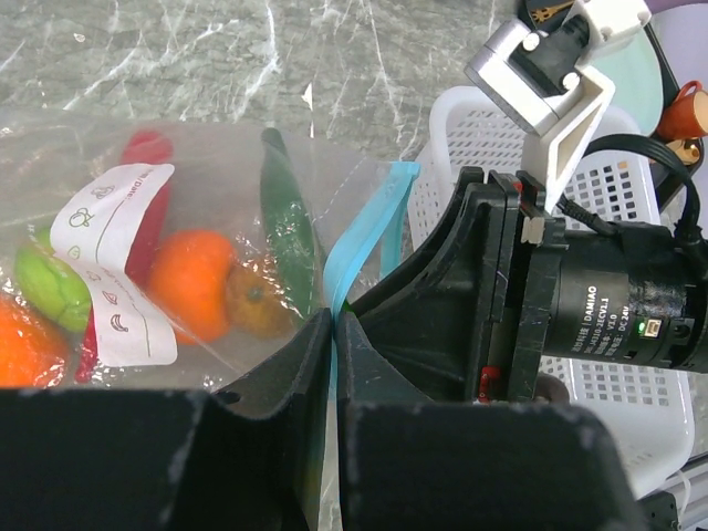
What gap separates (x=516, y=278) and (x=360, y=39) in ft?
1.146

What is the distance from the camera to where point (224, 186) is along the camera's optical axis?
33.7cm

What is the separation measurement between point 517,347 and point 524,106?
9.0 cm

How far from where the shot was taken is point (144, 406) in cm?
3.3

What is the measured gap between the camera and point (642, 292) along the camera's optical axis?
163 mm

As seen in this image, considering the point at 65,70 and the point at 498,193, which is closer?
the point at 498,193

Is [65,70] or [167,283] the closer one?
[167,283]

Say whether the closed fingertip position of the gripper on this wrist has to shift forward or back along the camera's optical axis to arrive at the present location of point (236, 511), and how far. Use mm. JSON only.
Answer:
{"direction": "back", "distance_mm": 105}

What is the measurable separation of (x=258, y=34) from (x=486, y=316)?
33.5cm

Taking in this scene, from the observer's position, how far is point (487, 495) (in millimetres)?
29

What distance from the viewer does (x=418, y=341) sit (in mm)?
184

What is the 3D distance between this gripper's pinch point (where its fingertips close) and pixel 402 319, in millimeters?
43

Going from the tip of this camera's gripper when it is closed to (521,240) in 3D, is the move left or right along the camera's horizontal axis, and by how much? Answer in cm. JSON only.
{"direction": "right", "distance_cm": 6.5}

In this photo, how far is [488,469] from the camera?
30 millimetres

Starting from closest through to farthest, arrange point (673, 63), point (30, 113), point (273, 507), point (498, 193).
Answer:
1. point (273, 507)
2. point (498, 193)
3. point (30, 113)
4. point (673, 63)

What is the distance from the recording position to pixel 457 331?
0.178 meters

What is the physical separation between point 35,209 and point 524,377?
315mm

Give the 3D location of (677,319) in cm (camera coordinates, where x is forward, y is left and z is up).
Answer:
(16.1, -12.2, -1.9)

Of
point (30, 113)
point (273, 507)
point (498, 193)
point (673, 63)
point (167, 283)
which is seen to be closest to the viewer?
point (273, 507)

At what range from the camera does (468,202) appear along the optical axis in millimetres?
154

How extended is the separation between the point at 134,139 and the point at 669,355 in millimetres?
351

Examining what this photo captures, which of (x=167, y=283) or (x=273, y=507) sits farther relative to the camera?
(x=167, y=283)

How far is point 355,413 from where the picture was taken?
3.4 centimetres

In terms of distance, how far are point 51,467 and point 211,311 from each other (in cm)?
24.4

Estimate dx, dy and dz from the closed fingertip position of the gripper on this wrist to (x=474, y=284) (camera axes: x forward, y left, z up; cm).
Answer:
(1.6, -5.2, 1.1)

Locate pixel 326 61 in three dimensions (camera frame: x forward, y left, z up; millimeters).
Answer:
(402, 24, 193)

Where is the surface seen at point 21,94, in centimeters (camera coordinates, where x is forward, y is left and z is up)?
(29.4, 22.7, 11.9)
